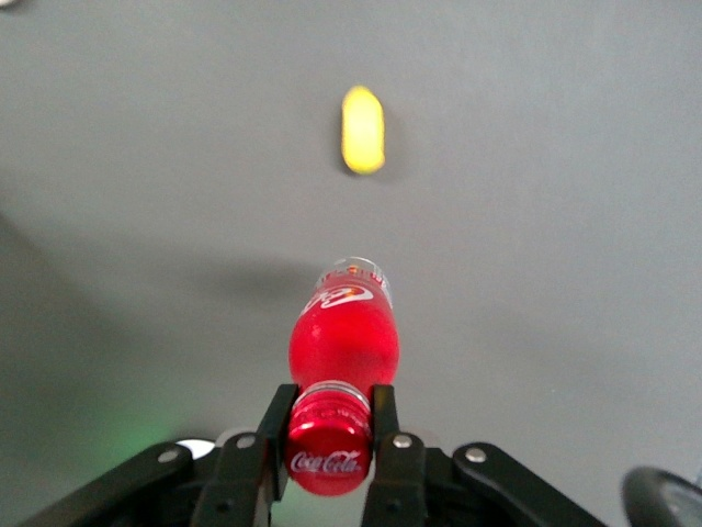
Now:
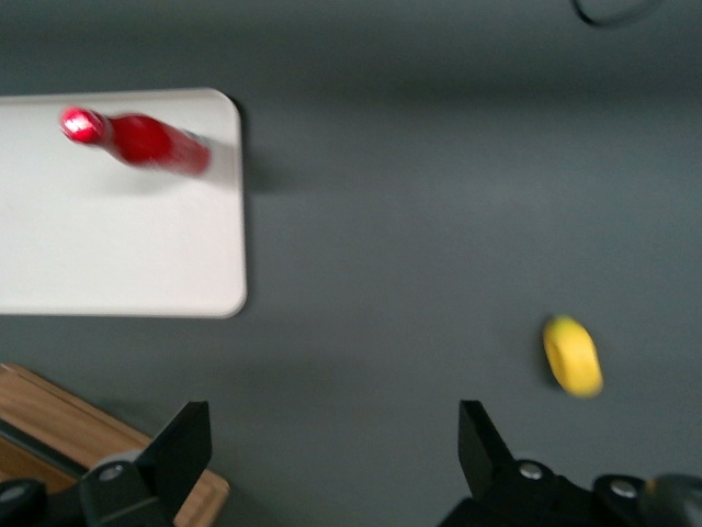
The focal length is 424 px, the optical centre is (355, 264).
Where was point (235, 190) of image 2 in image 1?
out of view
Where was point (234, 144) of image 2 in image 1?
out of view
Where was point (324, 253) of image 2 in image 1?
out of view
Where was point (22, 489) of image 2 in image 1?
on the gripper
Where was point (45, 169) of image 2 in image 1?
out of view
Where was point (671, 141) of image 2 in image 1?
out of view
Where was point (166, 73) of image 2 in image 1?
out of view
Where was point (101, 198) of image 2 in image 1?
out of view
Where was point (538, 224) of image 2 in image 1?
out of view
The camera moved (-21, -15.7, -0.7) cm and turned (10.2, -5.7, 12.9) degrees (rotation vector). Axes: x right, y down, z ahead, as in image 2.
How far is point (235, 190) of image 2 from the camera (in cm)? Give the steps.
Match in image 1: out of view, so can't triangulate
Depth ≈ 50.3 cm
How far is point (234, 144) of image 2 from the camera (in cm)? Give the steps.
Match in image 1: out of view, so can't triangulate
Depth ≈ 49.7 cm
